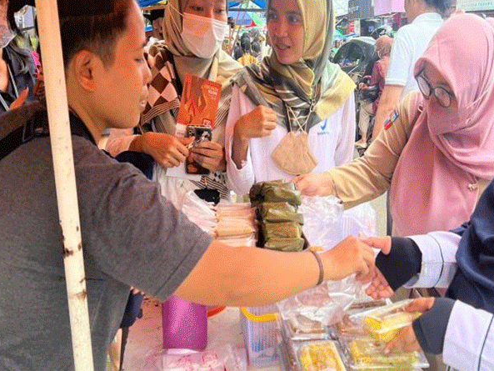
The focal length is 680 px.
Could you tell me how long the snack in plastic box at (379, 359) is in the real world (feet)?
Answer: around 0.6 feet
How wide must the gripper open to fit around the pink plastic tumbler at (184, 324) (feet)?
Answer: Just about 0.4 feet.
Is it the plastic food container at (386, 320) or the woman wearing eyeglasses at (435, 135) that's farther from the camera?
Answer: The woman wearing eyeglasses, I'd say.
